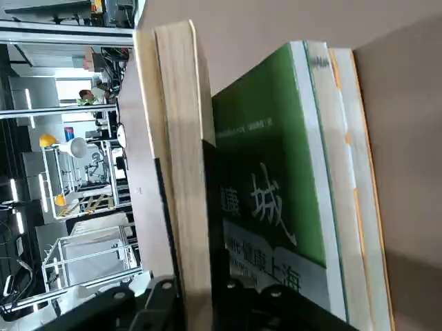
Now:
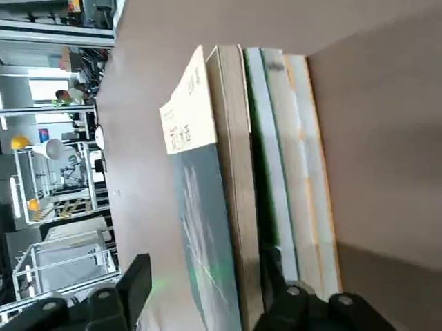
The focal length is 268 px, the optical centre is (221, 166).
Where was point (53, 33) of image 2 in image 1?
[76, 34]
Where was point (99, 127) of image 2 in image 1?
[121, 126]
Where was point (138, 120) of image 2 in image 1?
hidden
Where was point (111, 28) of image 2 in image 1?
[132, 27]
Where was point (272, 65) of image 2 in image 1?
[316, 59]
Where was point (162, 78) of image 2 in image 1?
hidden
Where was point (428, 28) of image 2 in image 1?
out of view
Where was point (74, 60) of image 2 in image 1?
[96, 60]
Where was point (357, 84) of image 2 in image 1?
[421, 81]
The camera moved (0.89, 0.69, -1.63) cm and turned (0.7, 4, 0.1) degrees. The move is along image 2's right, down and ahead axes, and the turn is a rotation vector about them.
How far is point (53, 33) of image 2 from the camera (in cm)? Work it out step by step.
In image 1: (76, 34)
Lens distortion: small
Corrected for the turn = (76, 34) rotated by (-0.7, -4, -0.1) degrees = (52, 33)
Disparity in x = 52 - 53 = -1 px, too small to triangulate
Estimated depth ≈ 69.9 cm
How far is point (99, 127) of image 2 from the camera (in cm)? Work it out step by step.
In image 1: (121, 126)
Lens distortion: small
Corrected for the turn = (121, 126) rotated by (-0.7, -4, -0.1) degrees = (99, 128)
Disparity in y = 128 - 127 = 1 px, too small to triangulate
Estimated depth ≈ 156.2 cm
